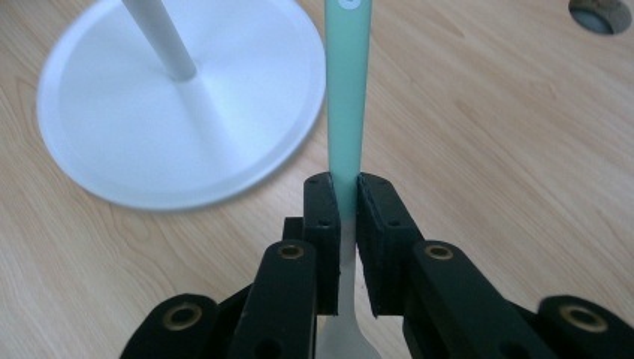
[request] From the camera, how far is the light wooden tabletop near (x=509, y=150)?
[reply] It's 0.228 metres away.
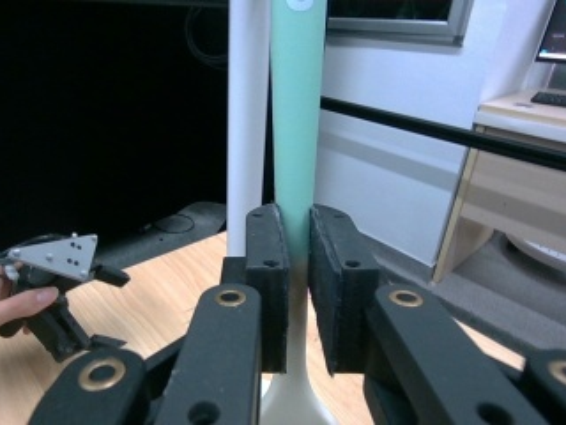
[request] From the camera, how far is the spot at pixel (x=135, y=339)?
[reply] It's 0.489 metres away.
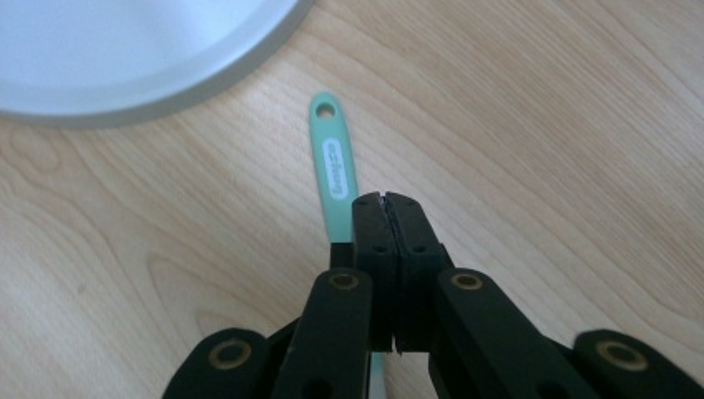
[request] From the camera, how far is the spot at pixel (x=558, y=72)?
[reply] It's 0.159 metres away.
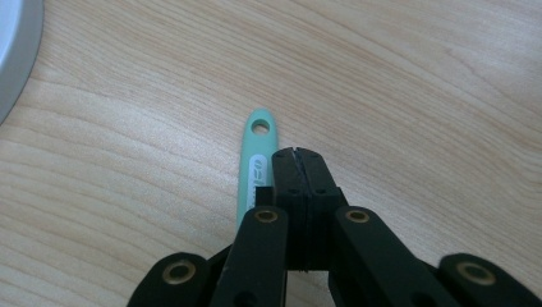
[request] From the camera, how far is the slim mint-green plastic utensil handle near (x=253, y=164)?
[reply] It's 0.099 metres away.
